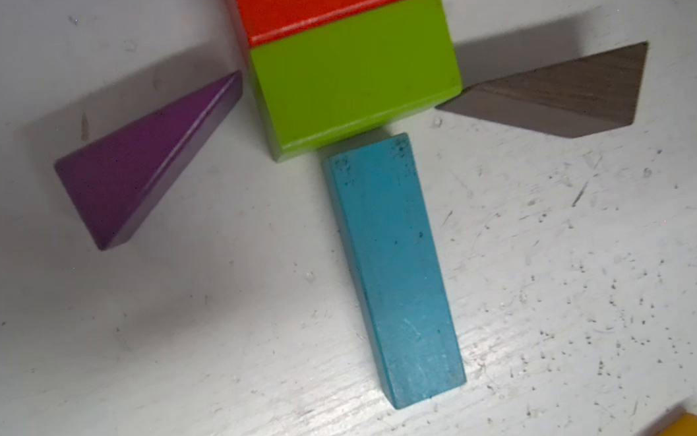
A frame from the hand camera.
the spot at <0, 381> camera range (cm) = 14.2
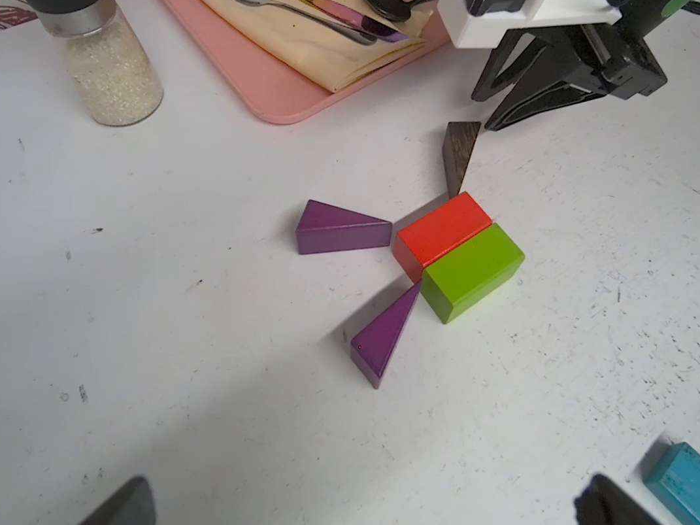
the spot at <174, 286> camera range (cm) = 30.2
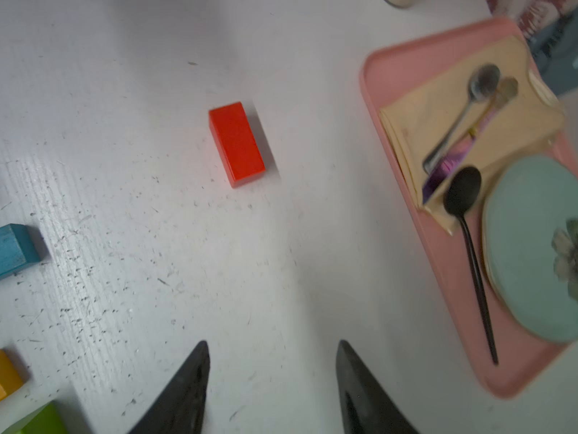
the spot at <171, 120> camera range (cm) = 21.3
